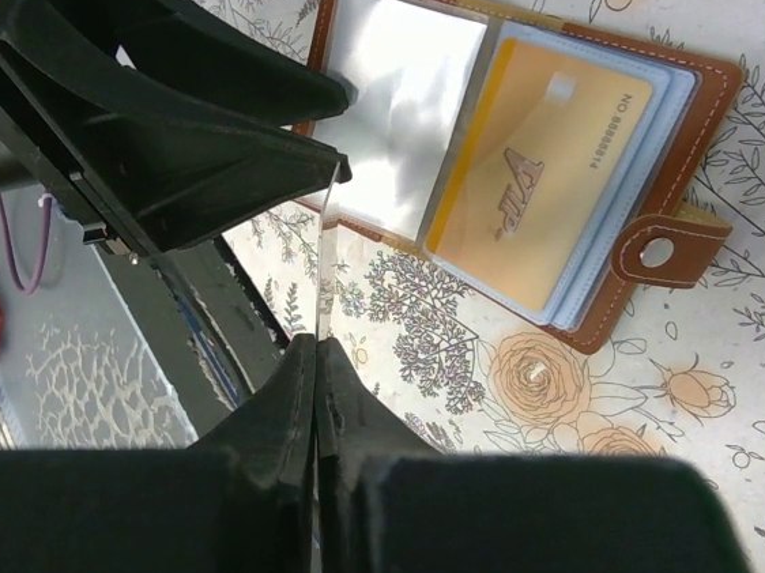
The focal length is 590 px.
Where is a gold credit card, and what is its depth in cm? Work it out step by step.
Position in the image: (562, 105)
Opposite edges: (473, 277), (581, 60)
Apparent size = sqrt((581 - 473)^2 + (277 - 60)^2) = 242 px
Actual size ≈ 8.5 cm
Distance = focal length * actual size / apparent size = 590 * 8.5 / 242 = 20.7 cm
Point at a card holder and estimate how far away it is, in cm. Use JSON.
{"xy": [670, 237], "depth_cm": 16.6}
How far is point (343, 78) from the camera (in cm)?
24.6
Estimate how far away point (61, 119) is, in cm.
17.7
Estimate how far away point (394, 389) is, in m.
0.286
